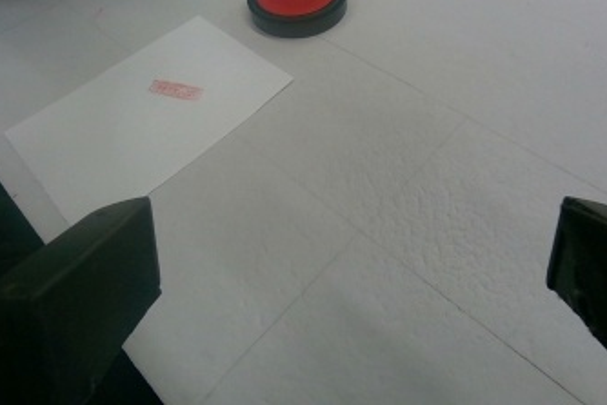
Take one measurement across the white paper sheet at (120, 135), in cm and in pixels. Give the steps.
Actual size ≈ 14.5 cm
Edge pixels: (42, 183), (255, 54)
Size in pixels = √((255 - 42)² + (183 - 54)²) = 249 px
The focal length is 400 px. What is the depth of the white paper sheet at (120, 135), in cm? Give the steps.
Depth = focal length × actual size / size in pixels = 400 × 14.5 / 249 = 23.3 cm
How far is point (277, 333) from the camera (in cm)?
16.6
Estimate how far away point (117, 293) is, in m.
0.07
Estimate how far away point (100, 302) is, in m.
0.07
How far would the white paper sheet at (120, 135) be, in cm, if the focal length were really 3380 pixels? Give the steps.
Depth = focal length × actual size / size in pixels = 3380 × 14.5 / 249 = 196.8 cm
